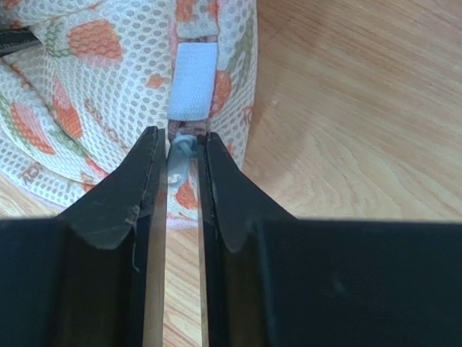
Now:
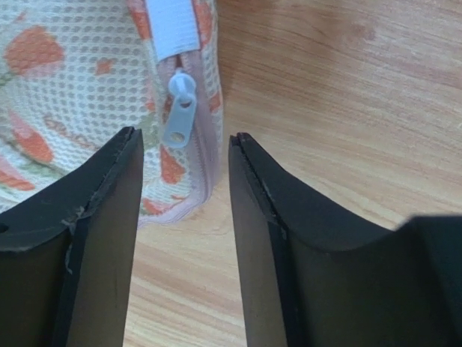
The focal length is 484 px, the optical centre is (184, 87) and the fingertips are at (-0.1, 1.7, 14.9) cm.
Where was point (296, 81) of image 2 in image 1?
[394, 50]
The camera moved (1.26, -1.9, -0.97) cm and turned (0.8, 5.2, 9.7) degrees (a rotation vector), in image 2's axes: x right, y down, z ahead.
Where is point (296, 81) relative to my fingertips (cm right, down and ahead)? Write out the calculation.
Match in image 1: (394, 50)
Lens distortion: small
Corrected for the turn = (394, 50) rotated by (-0.8, -5.2, -9.7) degrees = (335, 28)
Parallax in y = 28 − 81 = -53 px
Pixels from centre = 28 − 87 = -59 px
Depth = (focal length × move down − pixels from centre × move ahead) / parallax = (484 × (-1.9) − (-59) × (-0.97)) / (-53) = (-919.6 − 57.23) / (-53) = -976.83 / (-53) = 18.4 cm
Right of the camera = (x − centre x) × depth / focal length = (296 − 184) × 18.4 / 484 = 4.3 cm
Down from the camera = (y − centre y) × depth / focal length = (81 − 87) × 18.4 / 484 = -0.2 cm
From the fingertips = (right, down, depth) − fingertips = (4.3, -0.2, 18.4) − (-0.1, 1.7, 14.9) = (4.4, -1.9, 3.5) cm
Would the fingertips close on that exact spot? no
